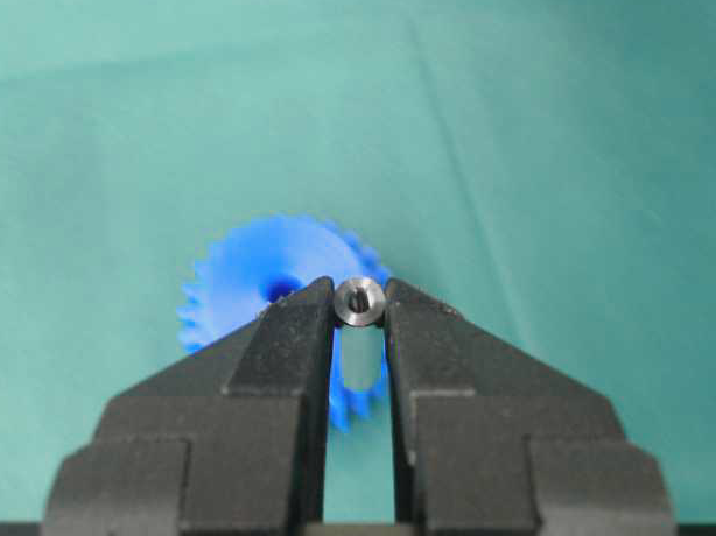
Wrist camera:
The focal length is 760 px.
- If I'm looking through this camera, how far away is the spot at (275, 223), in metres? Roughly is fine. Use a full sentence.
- The estimated depth of the spot at (275, 223) from the camera is 0.27 m.
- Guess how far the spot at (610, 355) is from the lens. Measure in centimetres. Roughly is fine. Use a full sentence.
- From where the picture was taken, the spot at (610, 355) is about 29 cm away.
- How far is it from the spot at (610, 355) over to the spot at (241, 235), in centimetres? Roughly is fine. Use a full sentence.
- Measured in 3D, the distance from the spot at (610, 355) to the spot at (241, 235) is 15 cm.
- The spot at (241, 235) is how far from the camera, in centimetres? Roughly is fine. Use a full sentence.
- From the lens, the spot at (241, 235) is about 27 cm away.
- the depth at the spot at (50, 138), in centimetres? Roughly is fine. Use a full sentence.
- Relative to the camera, the spot at (50, 138) sits at a depth of 35 cm.
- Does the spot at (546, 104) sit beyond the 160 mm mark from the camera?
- yes
